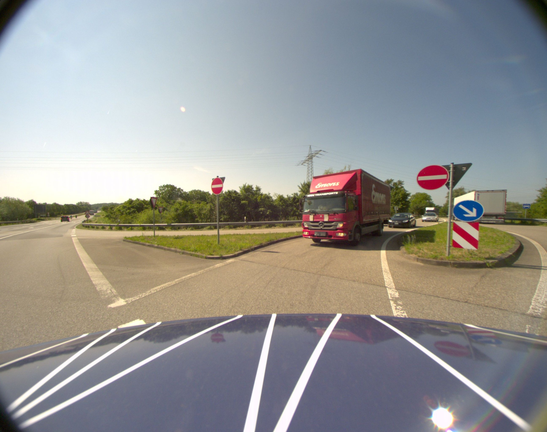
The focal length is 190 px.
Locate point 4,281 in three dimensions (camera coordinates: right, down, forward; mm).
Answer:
(-7209, 1686, 5127)

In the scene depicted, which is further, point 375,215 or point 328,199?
point 375,215

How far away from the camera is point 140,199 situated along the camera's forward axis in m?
49.9

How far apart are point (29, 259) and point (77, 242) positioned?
238 inches

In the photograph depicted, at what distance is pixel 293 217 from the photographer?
3258 cm

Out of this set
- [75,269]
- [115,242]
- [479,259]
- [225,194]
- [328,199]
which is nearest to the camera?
[479,259]

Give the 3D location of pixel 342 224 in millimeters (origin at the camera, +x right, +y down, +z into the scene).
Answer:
(2902, 286, 8182)

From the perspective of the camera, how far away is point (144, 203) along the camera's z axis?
48302 millimetres

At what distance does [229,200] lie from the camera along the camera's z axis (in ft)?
86.6

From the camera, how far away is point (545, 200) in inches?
1005

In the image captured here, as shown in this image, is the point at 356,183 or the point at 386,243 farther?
the point at 386,243

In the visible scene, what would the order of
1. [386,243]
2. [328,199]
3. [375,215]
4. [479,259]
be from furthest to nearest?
1. [375,215]
2. [386,243]
3. [328,199]
4. [479,259]

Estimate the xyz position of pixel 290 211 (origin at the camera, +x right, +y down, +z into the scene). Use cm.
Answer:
(249, -111, 2966)

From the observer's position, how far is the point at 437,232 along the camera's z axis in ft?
44.6

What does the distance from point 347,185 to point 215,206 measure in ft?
76.7

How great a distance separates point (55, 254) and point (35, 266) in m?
2.85

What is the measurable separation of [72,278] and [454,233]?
35.1ft

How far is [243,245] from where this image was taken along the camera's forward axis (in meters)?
8.95

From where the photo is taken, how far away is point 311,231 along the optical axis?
9.19 metres

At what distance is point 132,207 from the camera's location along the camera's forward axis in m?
46.5

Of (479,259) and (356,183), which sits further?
(356,183)

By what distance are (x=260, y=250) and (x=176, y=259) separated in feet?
11.1

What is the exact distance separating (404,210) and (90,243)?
68.2 metres
